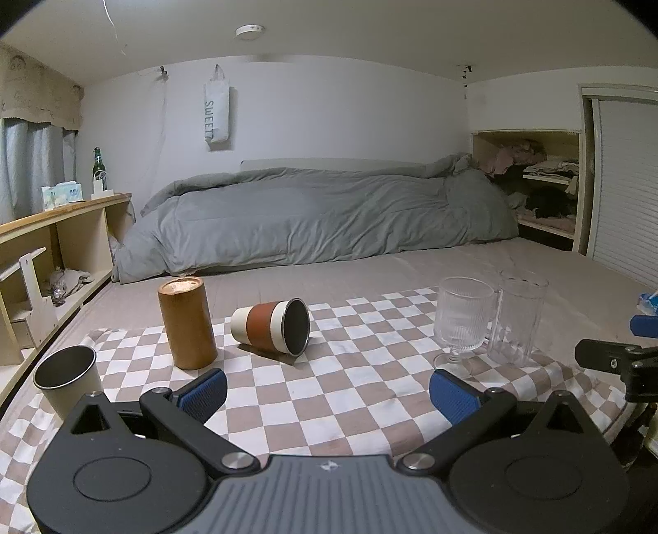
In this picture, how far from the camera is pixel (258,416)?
approximately 0.324 meters
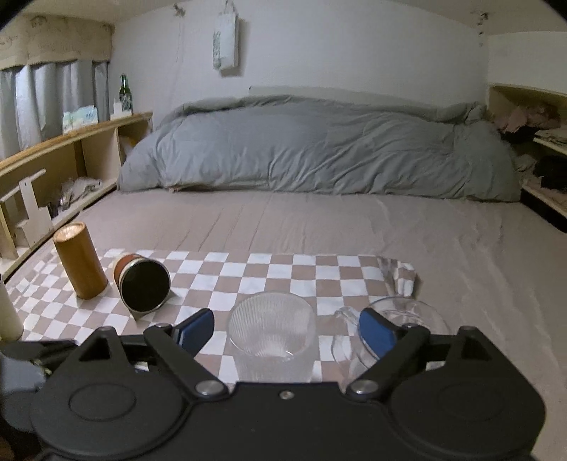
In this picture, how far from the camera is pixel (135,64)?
approximately 1.026 meters
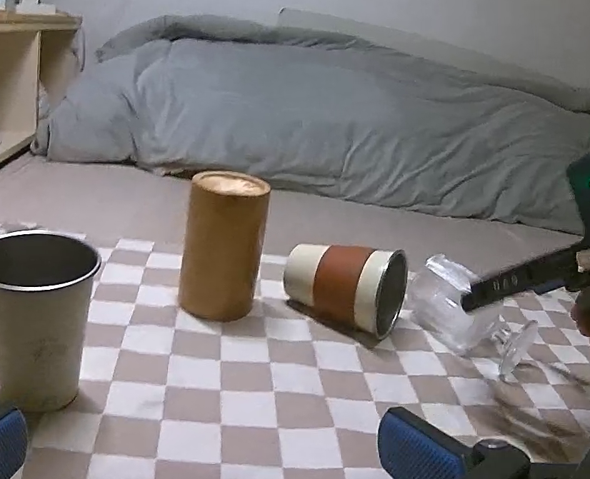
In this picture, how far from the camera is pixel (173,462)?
approximately 0.301 meters
